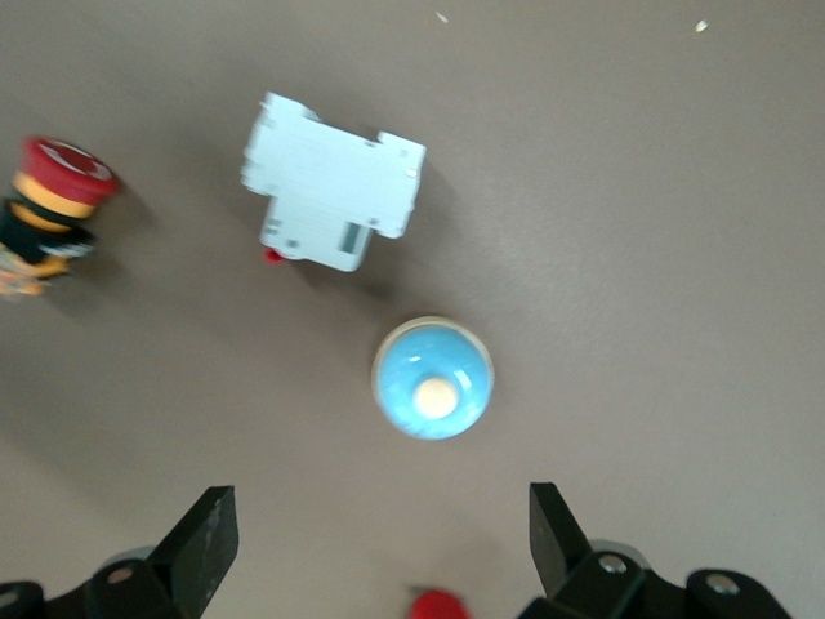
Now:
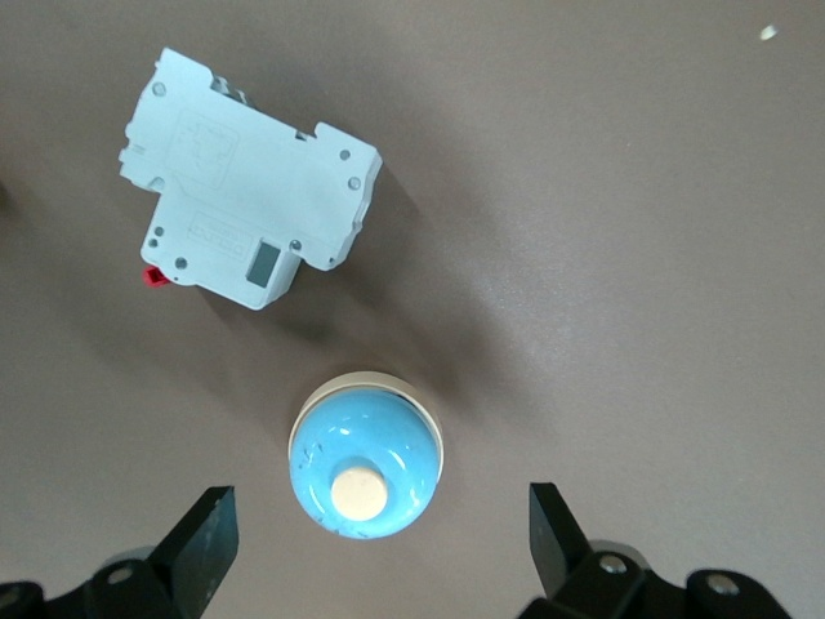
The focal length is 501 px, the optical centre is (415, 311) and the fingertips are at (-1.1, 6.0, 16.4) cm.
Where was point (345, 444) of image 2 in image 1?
[422, 364]
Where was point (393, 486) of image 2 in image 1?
[460, 392]
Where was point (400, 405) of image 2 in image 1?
[458, 337]
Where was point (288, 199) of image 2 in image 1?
[365, 189]
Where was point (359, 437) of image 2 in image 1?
[431, 359]
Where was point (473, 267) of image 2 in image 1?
[498, 227]
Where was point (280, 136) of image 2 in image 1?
[355, 144]
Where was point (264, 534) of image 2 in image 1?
[359, 449]
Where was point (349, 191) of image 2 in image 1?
[408, 179]
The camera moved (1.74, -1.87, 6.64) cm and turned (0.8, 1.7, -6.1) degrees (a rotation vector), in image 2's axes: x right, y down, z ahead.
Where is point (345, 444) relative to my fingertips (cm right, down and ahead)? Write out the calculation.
Match in image 1: (422, 364)
Lens distortion: small
Without the rotation = (422, 364) rotated by (-0.8, -1.7, 6.1) degrees = (401, 371)
Shift in y = 371 - 444 = -73 px
Pixels from centre = 371 - 311 = 60 px
Depth = (focal length × move down - pixels from centre × move ahead) / shift = (501 × (-1.87) - 60 × 6.64) / (-73) = (-936.87 - 398.4) / (-73) = -1335.27 / (-73) = 18.3 cm
Right of the camera = (x - centre x) × depth / focal length = (345 - 415) × 18.3 / 501 = -2.6 cm
Down from the camera = (y - centre y) × depth / focal length = (444 - 311) × 18.3 / 501 = 4.9 cm
Offset = (right, down, depth) - fingertips = (-2.6, 4.9, 18.3) - (-1.1, 6.0, 16.4) = (-1.5, -1.1, 1.9) cm
Is that point where the fingertips would close? no
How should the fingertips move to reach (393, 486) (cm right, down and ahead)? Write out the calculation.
Match in image 1: (460, 392)
Lens distortion: small
Without the rotation = (460, 392) rotated by (-0.8, -1.7, 6.1) degrees = (436, 403)
Shift in y = 403 - 486 = -83 px
Pixels from centre = 403 - 311 = 92 px
Depth = (focal length × move down - pixels from centre × move ahead) / shift = (501 × (-1.87) - 92 × 6.64) / (-83) = (-936.87 - 610.88) / (-83) = -1547.75 / (-83) = 18.6 cm
Right of the camera = (x - centre x) × depth / focal length = (393 - 415) × 18.6 / 501 = -0.8 cm
Down from the camera = (y - centre y) × depth / focal length = (486 - 311) × 18.6 / 501 = 6.5 cm
Offset = (right, down, depth) - fingertips = (-0.8, 6.5, 18.6) - (-1.1, 6.0, 16.4) = (0.3, 0.5, 2.2) cm
Is that point where the fingertips would close? no
